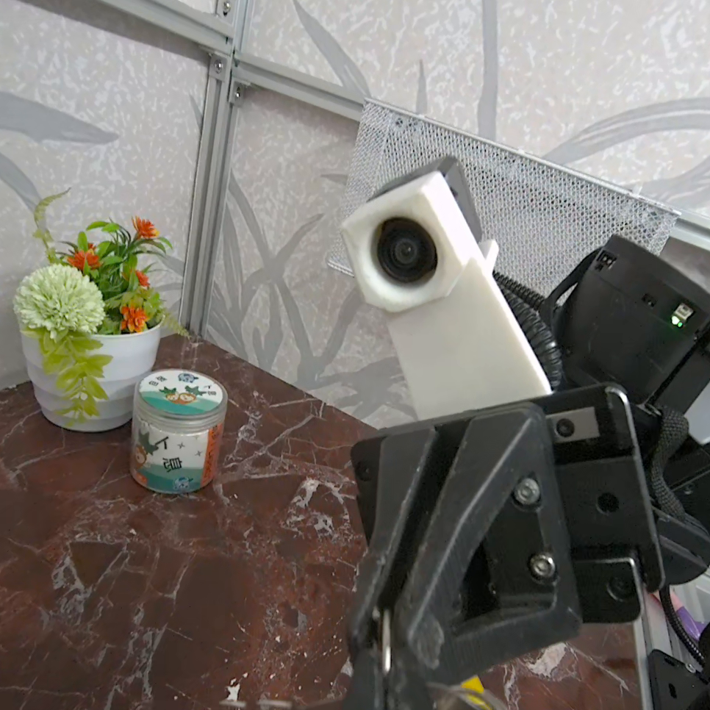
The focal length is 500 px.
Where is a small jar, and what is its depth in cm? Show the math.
Location: (181, 401)
Edge pixels: (176, 492), (181, 370)
Apparent span = √((181 - 176)² + (492 - 370)²) = 122 px
True span ≈ 11.4 cm
Depth = focal length · true span / apparent span = 500 · 11.4 / 122 = 46.7 cm
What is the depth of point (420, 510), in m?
0.14
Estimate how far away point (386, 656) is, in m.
0.09
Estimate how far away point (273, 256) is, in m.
0.77
